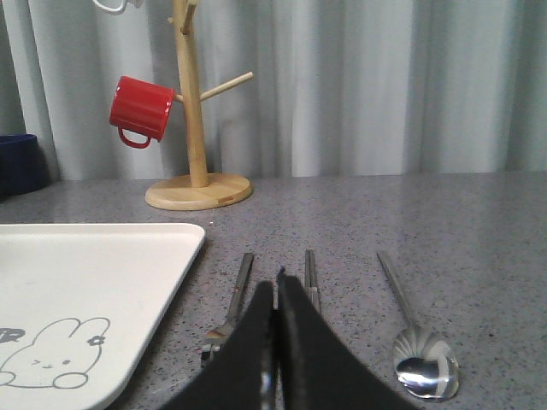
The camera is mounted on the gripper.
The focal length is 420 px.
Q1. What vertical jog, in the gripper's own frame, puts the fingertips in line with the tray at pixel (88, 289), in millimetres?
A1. down 128 millimetres

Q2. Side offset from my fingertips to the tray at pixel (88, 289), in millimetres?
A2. left 157 millimetres

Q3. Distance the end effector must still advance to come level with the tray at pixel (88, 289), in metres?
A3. 0.205 metres

